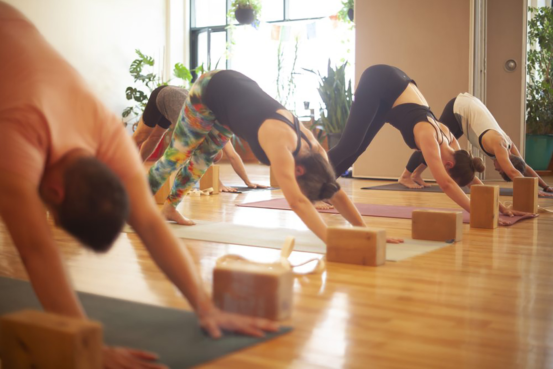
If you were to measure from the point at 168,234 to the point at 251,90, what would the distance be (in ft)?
4.49

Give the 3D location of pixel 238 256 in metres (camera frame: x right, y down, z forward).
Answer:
(-0.12, 0.23, 1.99)

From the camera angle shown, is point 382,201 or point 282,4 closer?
point 382,201

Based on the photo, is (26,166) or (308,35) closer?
(26,166)

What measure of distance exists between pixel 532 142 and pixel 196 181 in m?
5.36

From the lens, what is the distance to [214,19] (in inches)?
386

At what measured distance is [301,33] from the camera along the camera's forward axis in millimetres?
8945

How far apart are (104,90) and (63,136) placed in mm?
7592

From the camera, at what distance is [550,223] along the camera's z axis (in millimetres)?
3445

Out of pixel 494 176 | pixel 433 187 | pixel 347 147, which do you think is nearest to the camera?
pixel 347 147

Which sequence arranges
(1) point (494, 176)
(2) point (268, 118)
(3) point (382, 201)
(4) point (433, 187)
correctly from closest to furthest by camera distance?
(2) point (268, 118) < (3) point (382, 201) < (4) point (433, 187) < (1) point (494, 176)

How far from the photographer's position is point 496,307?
1.69 m

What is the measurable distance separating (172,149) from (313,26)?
6.28m

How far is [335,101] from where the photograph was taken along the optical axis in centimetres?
687

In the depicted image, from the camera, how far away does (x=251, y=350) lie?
51.1 inches

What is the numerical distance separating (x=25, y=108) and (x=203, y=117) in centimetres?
161

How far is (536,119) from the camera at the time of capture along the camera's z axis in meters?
7.14

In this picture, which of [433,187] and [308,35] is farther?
[308,35]

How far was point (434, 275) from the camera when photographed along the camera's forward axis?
82.4 inches

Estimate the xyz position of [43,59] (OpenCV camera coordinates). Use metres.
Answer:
(-0.54, -0.29, 1.41)

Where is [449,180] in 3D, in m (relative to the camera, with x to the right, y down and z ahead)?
(0.86, -0.02, 3.06)

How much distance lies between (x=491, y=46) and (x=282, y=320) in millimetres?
5786

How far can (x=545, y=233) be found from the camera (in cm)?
306
